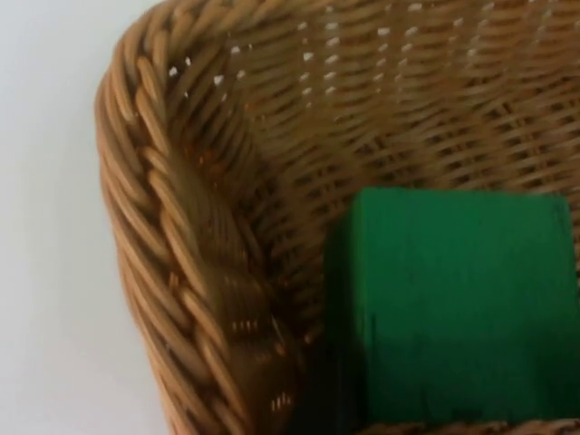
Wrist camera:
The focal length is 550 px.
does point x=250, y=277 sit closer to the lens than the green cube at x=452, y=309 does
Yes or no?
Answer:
no
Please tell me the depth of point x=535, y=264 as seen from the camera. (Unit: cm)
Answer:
roughly 12.3 cm
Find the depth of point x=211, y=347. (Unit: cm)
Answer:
roughly 10.9 cm
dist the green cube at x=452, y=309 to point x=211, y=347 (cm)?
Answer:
roughly 5.1 cm
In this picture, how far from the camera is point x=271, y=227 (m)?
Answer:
roughly 0.171 m
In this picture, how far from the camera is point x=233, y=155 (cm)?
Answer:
roughly 15.6 cm
